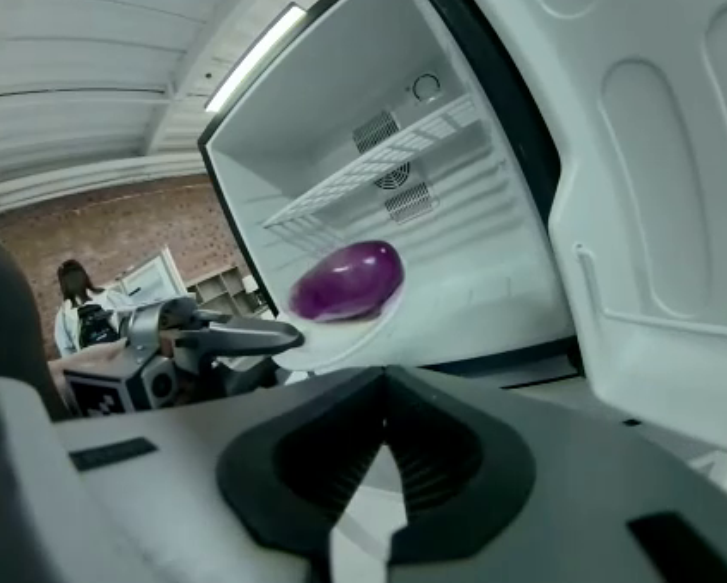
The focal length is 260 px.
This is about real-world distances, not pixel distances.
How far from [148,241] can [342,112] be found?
2.988 metres

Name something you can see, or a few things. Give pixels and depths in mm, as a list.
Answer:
- eggplant (346, 279): 185 mm

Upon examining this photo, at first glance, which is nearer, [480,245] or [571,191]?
[571,191]

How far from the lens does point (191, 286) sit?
2644 millimetres

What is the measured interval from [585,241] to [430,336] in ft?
0.846

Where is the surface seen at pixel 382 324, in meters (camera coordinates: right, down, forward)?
(0.013, 0.023, 0.185)

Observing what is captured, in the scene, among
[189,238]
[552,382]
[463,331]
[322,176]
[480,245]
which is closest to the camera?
[552,382]

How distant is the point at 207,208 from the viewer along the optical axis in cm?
296.9

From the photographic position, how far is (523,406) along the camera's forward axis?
0.235ft

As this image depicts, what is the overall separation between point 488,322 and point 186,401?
1.083 ft

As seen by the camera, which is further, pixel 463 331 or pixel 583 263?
pixel 463 331

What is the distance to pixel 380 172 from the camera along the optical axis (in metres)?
0.409

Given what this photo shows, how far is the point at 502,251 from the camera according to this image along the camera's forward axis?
16.14 inches

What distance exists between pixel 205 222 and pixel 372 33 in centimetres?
337.6

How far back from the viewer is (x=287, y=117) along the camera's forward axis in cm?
36.6

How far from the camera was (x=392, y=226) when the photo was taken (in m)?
0.498

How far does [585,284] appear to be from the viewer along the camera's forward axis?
111mm

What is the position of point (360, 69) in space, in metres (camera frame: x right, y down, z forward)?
(-0.012, -0.329, 0.303)
